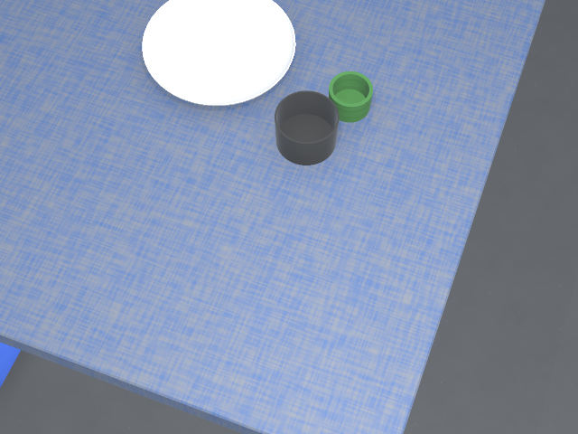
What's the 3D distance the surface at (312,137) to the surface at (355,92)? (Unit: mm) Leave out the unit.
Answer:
83
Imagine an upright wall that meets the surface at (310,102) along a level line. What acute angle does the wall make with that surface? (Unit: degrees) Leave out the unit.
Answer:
1
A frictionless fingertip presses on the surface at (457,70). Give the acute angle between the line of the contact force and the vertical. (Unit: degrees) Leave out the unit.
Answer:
0
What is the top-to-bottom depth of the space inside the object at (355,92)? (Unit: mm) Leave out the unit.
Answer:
27
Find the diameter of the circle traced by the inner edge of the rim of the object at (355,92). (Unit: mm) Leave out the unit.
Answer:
42
